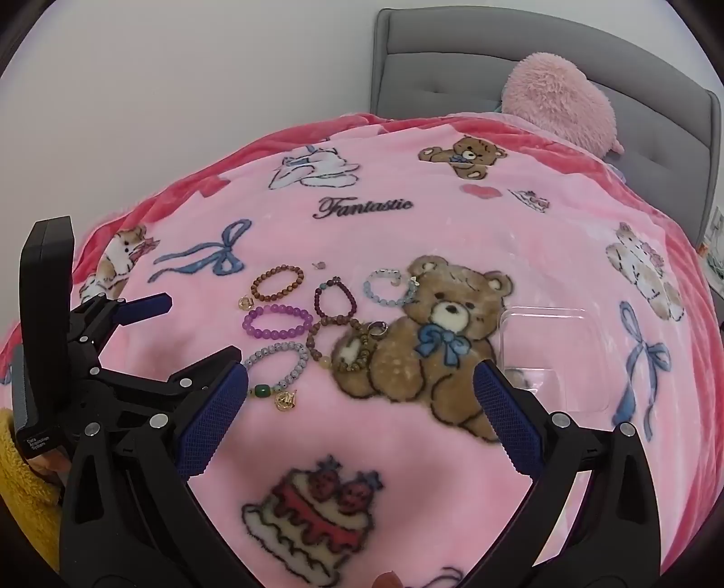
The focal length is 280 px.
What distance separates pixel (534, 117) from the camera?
60.6 cm
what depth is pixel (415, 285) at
33.0 cm
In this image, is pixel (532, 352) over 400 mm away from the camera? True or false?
false
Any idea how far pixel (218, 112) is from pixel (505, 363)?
102.5 cm
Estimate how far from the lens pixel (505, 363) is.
24.3 cm
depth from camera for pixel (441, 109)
90.5 cm
